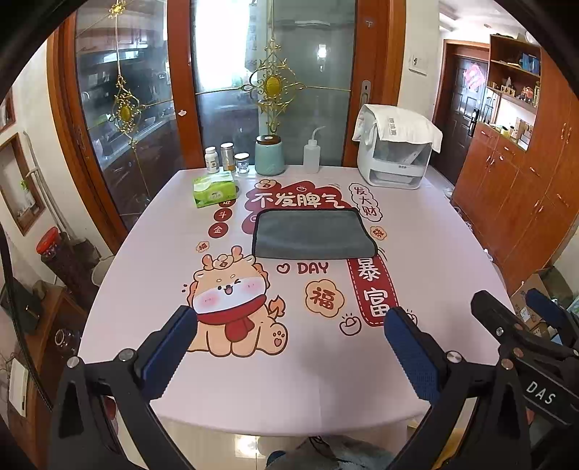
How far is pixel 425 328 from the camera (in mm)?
379

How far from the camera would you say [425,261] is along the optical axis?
1.665 feet

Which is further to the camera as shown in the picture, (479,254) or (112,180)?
(112,180)

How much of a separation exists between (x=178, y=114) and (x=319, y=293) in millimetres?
824

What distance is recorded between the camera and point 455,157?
2.244 metres

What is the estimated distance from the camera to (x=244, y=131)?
794 millimetres

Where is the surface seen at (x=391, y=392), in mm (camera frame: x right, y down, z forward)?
(181, 258, 295)

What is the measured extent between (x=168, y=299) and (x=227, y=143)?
66.8cm

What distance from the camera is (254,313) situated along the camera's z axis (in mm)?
414

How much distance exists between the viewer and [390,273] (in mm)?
483

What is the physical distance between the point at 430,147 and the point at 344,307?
64.2cm

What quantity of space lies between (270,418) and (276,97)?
3.031 ft

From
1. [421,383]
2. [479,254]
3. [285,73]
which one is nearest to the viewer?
[421,383]

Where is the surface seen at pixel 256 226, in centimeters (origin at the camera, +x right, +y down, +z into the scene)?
(-8.4, -5.1, 58.6)

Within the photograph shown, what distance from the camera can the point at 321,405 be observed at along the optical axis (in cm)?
29.0

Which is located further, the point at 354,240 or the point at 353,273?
the point at 354,240

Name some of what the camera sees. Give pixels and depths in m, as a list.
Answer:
- green tissue pack (214, 188): 0.628 m
- cloth (401, 124): 0.581 m
- grey towel (311, 234): 0.556 m
- printed tablecloth (427, 253): 0.530 m
- squeeze bottle (311, 154): 0.763 m
- teal canister (269, 155): 0.735 m

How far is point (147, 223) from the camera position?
60.7 cm
